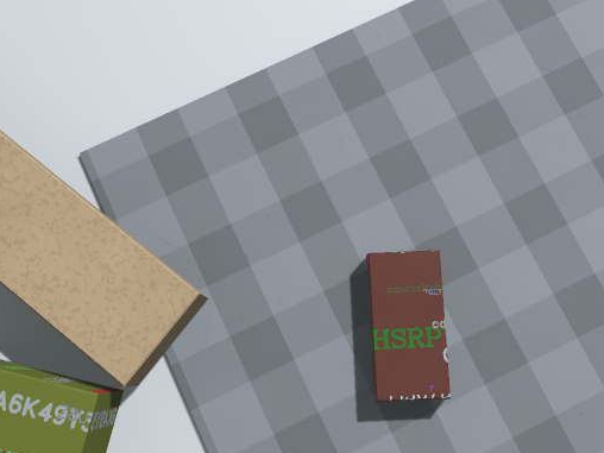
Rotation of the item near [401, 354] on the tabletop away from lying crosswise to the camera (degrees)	88
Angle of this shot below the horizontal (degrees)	80
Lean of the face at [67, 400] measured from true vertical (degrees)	90
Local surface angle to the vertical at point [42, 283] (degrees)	90
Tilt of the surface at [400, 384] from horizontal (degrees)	0
